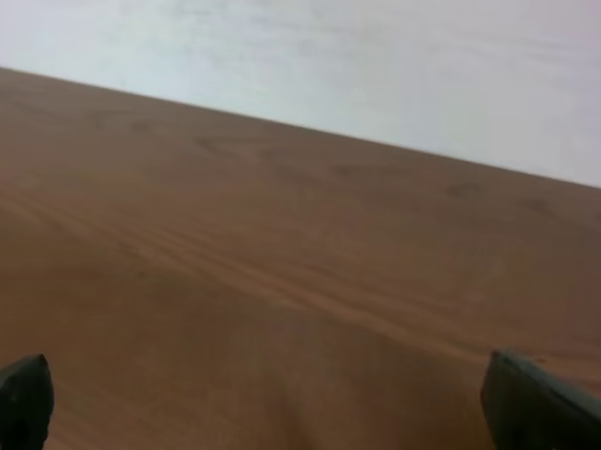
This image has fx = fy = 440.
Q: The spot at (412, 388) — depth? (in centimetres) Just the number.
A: 31.1
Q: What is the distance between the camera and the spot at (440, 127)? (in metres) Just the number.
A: 0.599
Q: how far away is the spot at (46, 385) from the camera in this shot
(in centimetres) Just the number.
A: 9.2
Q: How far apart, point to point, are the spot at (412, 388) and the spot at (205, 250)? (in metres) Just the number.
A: 0.215
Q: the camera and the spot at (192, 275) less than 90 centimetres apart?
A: Yes
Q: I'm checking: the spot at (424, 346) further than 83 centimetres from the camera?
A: No
